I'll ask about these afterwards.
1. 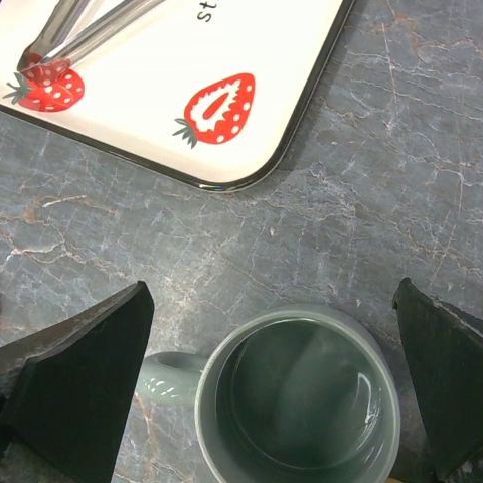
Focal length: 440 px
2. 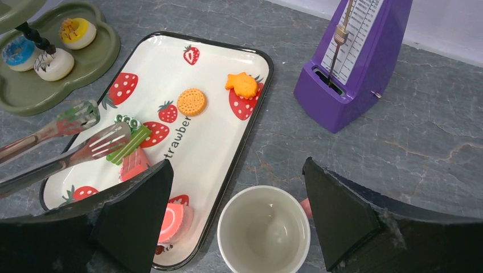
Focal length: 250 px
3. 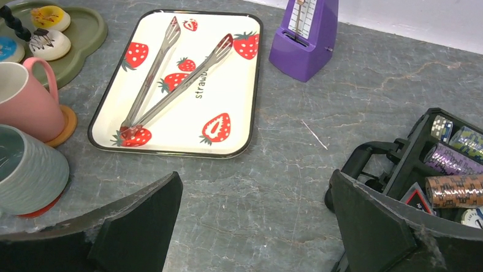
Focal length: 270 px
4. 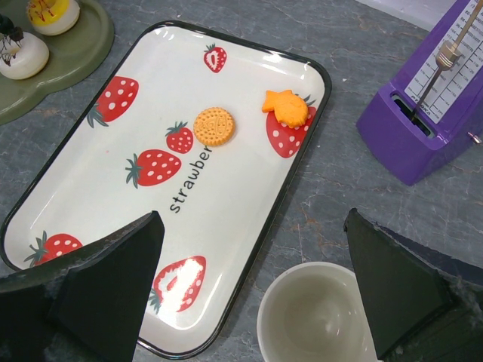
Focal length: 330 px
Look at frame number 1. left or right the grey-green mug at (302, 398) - right
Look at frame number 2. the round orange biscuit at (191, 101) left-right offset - left 8 centimetres
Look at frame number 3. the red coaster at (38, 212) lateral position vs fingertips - left 31 centimetres
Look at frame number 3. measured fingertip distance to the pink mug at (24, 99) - 38 centimetres
